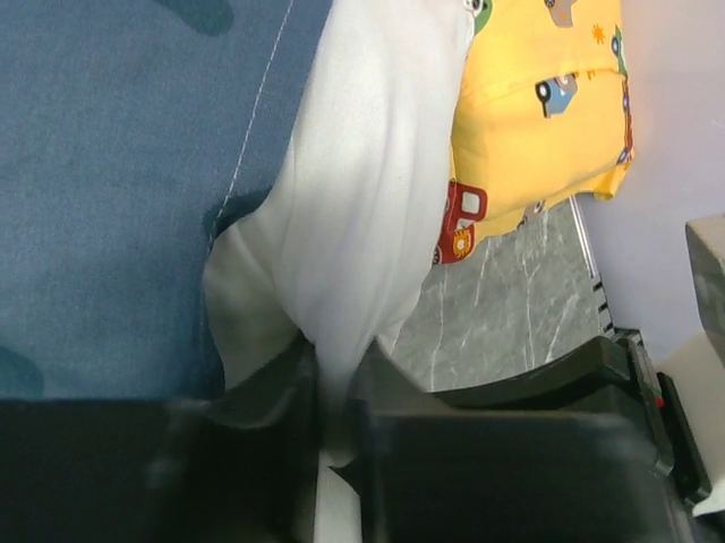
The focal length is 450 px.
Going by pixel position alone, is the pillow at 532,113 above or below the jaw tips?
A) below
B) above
B

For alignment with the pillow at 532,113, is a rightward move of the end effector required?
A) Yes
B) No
A

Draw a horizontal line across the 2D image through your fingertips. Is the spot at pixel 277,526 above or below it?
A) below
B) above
A

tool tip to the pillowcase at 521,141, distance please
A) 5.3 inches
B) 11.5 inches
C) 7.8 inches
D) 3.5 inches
B

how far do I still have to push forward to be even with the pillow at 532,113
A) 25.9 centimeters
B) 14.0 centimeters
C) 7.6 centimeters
A

